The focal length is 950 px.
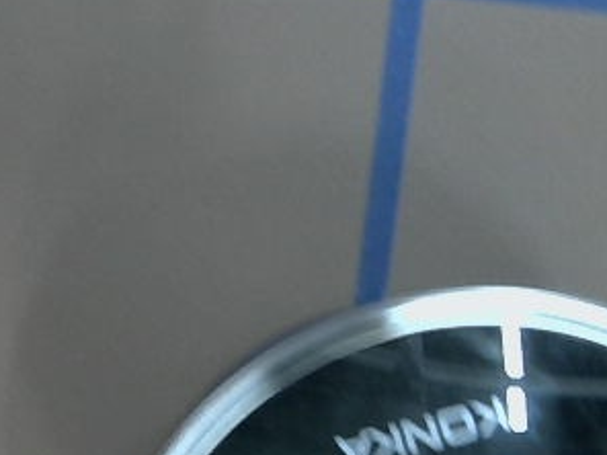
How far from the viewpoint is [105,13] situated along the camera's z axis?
0.298m

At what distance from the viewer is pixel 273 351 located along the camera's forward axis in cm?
21.7

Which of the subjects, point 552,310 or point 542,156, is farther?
point 542,156

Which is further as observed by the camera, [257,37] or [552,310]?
[257,37]

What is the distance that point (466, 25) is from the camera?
0.310 metres

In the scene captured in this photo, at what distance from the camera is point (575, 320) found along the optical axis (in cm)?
22.2

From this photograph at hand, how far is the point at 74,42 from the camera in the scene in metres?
0.297

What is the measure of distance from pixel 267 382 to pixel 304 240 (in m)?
0.095

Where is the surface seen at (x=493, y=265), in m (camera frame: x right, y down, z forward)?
(0.061, 0.012, 0.310)

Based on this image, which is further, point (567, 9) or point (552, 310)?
point (567, 9)

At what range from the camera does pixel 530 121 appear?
31.1 cm

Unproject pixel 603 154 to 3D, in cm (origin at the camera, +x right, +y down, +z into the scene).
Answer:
(9.6, -2.3, 31.4)

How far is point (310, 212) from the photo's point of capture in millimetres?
304

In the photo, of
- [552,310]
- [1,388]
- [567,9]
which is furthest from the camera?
[567,9]

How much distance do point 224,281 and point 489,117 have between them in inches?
3.90

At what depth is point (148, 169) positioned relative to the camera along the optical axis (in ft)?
0.980

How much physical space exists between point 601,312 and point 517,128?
0.102m

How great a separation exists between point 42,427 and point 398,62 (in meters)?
0.162

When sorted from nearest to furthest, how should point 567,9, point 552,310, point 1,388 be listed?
point 552,310
point 1,388
point 567,9

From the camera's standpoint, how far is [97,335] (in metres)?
0.296

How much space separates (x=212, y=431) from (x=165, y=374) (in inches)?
3.49

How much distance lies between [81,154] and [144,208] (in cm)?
2.6

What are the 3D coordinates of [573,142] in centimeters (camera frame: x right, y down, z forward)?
(8.6, -2.7, 31.3)
